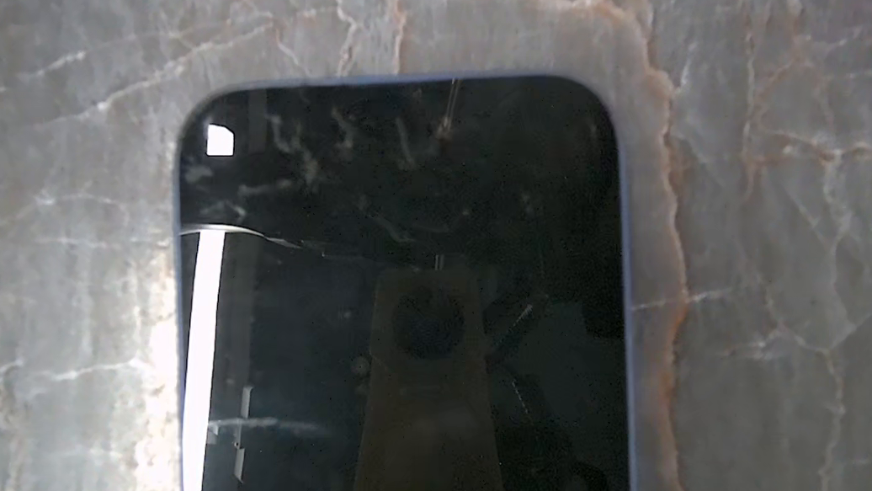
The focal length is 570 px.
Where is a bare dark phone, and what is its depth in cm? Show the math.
Location: (477, 411)
Edges: (184, 465), (628, 457)
Size in the image = √((628 - 184)² + (465 - 457)²) = 444 px
Real size ≈ 7.4 cm
Depth = focal length × real size / size in the image = 570 × 7.4 / 444 = 9.5 cm
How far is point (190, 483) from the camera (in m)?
0.095
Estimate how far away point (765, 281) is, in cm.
9.9
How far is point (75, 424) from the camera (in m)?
0.099
